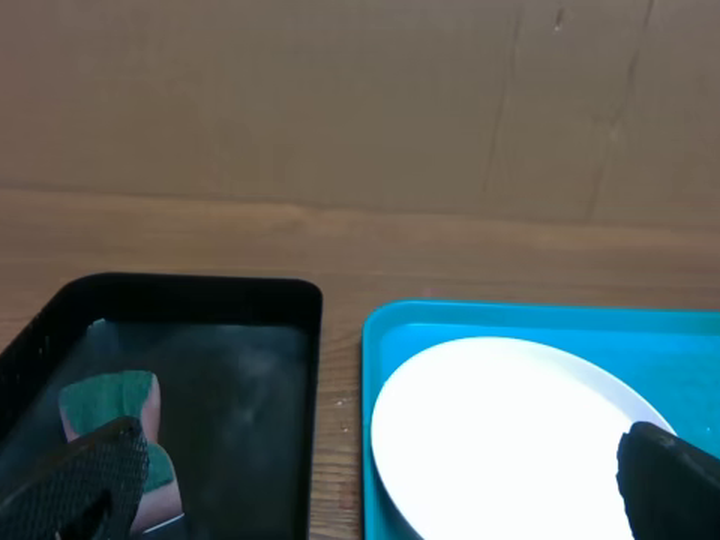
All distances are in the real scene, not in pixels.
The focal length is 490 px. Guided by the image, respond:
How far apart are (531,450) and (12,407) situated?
0.312 metres

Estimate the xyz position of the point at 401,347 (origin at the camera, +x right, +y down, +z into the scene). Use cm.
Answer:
(3.3, 6.0, 38.1)

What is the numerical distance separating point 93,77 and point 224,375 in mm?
414

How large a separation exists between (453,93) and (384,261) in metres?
0.218

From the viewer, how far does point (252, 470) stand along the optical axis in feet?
0.907

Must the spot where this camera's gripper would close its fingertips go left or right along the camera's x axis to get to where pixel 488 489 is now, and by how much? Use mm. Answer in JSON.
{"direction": "right", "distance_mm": 68}

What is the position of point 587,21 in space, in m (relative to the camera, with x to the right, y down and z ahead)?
(0.249, -0.272, 0.518)

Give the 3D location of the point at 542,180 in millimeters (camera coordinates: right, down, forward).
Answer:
(231, -113, 605)

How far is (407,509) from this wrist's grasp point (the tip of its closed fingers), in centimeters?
16.6

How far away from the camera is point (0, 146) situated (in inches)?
23.49

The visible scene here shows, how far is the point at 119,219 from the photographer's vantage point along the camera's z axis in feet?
1.813

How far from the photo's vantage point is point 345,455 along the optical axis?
0.291 metres

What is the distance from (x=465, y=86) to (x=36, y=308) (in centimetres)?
47.6

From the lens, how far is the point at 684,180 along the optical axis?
0.601 metres

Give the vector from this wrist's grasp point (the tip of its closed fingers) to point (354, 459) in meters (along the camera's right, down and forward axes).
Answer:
(-0.007, 0.079, 0.194)

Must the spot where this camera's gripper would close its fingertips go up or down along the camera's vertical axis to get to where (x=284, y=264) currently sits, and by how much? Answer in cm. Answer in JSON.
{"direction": "up", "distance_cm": 3.9}

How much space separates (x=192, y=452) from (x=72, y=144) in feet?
1.536

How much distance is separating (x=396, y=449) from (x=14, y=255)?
414mm

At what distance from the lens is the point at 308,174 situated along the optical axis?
0.607 metres

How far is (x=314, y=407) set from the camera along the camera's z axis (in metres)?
0.296

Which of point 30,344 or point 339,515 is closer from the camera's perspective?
point 339,515

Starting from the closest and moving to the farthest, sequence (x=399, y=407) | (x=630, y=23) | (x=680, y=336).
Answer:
(x=399, y=407) < (x=680, y=336) < (x=630, y=23)

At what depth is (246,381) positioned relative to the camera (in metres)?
0.337

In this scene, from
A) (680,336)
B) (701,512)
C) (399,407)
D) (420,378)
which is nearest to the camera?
(701,512)

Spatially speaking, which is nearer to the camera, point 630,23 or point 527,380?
point 527,380

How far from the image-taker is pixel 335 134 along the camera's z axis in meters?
0.583

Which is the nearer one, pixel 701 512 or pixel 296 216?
pixel 701 512
